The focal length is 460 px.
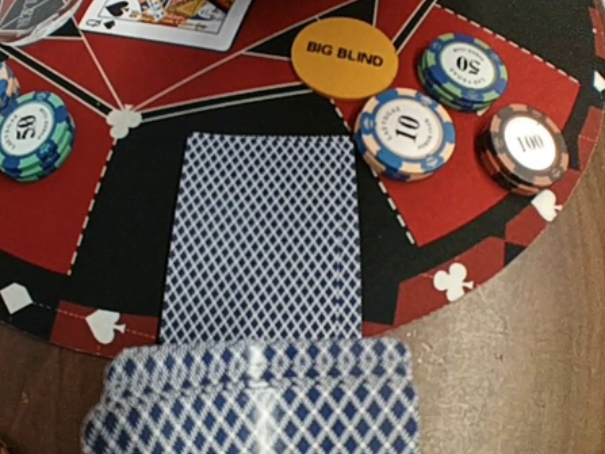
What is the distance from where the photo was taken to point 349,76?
0.629 feet

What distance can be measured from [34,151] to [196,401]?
0.501ft

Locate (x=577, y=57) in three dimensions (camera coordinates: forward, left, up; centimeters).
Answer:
(21.2, -15.4, 9.4)

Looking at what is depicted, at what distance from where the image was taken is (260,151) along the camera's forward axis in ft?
0.585

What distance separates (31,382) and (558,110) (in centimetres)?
26.5

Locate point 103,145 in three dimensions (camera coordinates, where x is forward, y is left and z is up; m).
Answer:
(0.180, 0.085, 0.035)

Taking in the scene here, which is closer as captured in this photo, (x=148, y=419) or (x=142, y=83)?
(x=148, y=419)

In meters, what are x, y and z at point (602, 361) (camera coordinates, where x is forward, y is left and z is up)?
(0.161, -0.129, -0.056)

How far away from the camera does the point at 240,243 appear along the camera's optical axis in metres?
0.165

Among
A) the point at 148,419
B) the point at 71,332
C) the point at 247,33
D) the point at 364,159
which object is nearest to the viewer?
the point at 148,419

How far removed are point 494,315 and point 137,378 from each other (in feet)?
0.469

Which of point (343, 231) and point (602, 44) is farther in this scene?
point (602, 44)

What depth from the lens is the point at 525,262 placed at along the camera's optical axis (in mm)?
173

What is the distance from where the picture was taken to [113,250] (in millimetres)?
165

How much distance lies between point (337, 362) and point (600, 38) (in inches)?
10.46

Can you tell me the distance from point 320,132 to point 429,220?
57 millimetres

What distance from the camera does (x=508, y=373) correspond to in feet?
0.520

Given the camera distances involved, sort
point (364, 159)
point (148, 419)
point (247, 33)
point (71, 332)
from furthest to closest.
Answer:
1. point (247, 33)
2. point (364, 159)
3. point (71, 332)
4. point (148, 419)

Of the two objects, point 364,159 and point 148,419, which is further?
point 364,159

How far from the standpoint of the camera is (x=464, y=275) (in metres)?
0.168

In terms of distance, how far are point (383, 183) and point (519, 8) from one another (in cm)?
14.7

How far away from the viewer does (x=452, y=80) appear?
18.7cm

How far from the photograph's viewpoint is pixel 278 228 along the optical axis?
16.8 cm
